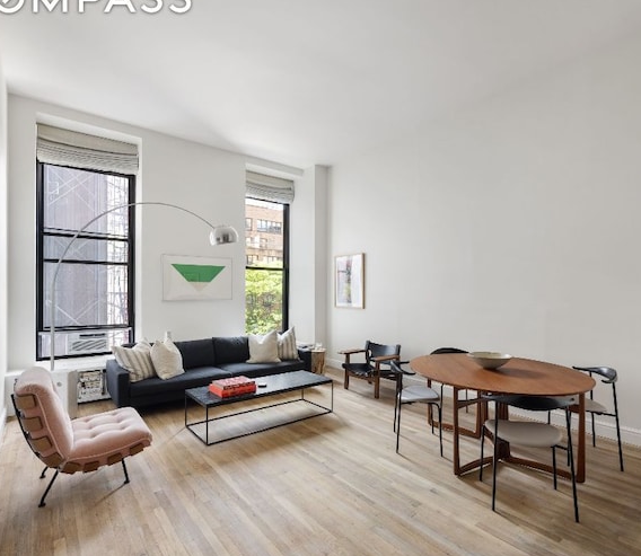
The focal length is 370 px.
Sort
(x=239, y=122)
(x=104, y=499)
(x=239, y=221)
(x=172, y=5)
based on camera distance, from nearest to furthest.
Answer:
1. (x=104, y=499)
2. (x=172, y=5)
3. (x=239, y=122)
4. (x=239, y=221)

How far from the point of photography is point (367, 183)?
565cm

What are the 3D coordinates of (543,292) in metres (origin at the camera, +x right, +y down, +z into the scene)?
(2.19, 0.15, 3.72)

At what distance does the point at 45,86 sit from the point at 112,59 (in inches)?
41.0

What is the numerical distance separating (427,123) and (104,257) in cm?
447

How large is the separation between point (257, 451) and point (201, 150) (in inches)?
164

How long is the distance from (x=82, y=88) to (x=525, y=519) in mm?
5271

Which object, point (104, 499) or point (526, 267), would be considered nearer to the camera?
point (104, 499)

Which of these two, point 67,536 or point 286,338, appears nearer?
point 67,536

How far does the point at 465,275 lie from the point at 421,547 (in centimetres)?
304

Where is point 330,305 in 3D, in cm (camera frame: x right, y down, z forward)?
(16, 46, 628)

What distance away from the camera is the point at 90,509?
2236 mm

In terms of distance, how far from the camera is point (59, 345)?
14.3 feet

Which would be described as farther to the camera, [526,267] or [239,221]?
[239,221]

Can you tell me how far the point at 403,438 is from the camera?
3.35m

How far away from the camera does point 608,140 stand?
11.0 feet

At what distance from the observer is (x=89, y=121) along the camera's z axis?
4.41 m

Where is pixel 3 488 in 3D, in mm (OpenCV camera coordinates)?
(-2148, 1432, 2434)

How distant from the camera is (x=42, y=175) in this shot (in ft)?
14.4

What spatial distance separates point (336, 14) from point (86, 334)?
4.39 meters

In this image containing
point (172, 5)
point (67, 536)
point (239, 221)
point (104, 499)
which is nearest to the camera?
point (67, 536)

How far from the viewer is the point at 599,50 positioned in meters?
3.41

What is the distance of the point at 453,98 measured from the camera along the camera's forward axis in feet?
13.7
